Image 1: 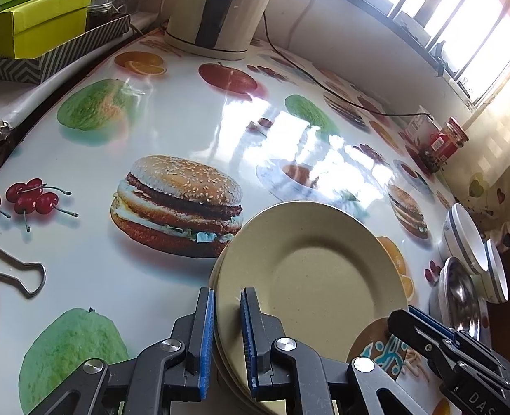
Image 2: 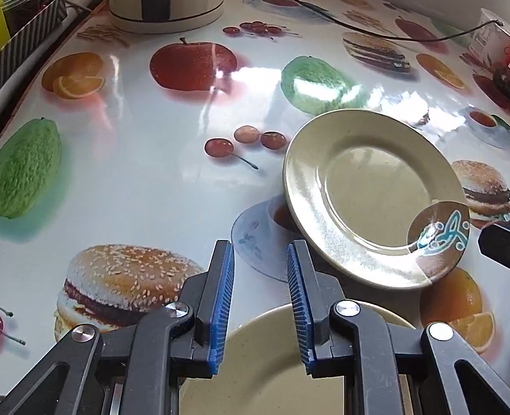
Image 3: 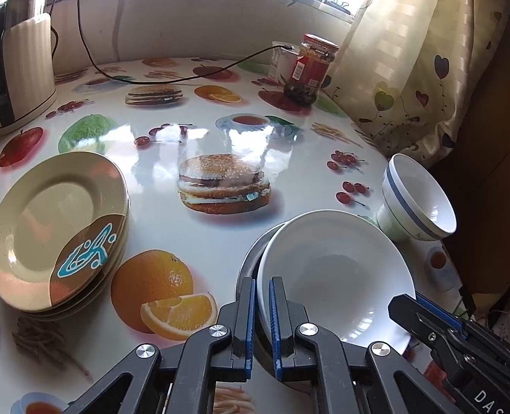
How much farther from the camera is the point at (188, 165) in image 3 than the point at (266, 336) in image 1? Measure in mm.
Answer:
157
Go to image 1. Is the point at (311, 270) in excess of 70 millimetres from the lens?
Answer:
yes
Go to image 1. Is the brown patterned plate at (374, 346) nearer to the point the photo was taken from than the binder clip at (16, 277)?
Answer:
no
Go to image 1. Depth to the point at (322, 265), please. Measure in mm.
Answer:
162
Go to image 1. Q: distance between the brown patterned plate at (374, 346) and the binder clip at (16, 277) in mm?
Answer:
239
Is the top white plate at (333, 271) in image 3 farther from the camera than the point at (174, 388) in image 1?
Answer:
yes
